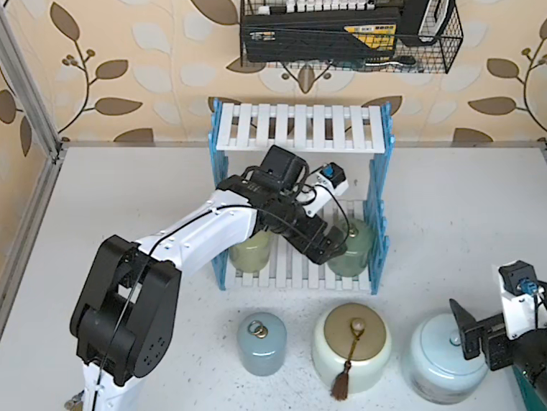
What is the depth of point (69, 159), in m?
1.231
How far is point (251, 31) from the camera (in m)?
0.832
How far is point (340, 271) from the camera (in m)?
0.987
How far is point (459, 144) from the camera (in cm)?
125.9
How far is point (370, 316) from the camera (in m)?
0.848
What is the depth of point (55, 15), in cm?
101.2
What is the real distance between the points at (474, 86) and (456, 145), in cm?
17.0
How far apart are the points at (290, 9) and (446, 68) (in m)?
0.290
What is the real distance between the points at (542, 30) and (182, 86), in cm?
73.4
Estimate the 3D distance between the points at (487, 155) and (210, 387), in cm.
80.4
